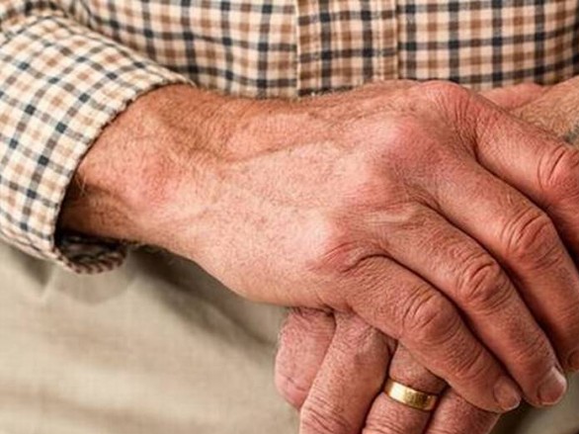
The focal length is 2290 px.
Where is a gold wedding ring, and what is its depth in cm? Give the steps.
Position in the image: (410, 395)
Edge pixels: (384, 387), (436, 405)
Apparent span = √((436 − 384)² + (405 − 387)²) = 55 px
Actual span ≈ 2.1 cm
Distance = focal length × actual span / apparent span = 2290 × 2.1 / 55 = 87.4 cm
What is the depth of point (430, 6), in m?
0.94
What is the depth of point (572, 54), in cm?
95.6
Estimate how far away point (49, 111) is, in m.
0.92
